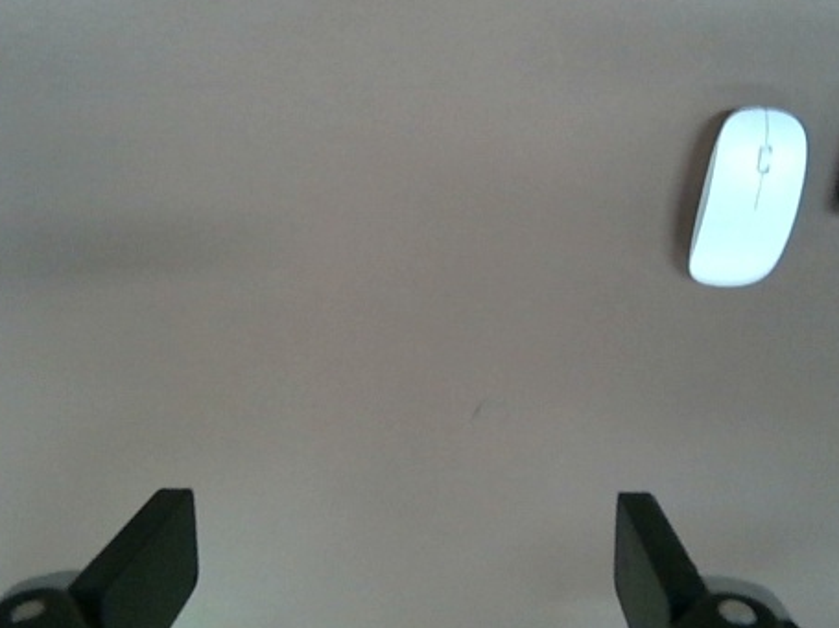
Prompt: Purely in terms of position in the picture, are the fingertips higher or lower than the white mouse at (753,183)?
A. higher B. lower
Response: B

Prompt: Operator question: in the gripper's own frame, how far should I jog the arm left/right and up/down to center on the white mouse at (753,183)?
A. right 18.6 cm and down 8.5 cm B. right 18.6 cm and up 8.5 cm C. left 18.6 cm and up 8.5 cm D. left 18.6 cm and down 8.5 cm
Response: B

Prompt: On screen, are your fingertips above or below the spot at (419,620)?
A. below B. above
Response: B

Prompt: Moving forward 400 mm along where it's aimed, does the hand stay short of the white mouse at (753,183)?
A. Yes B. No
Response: B

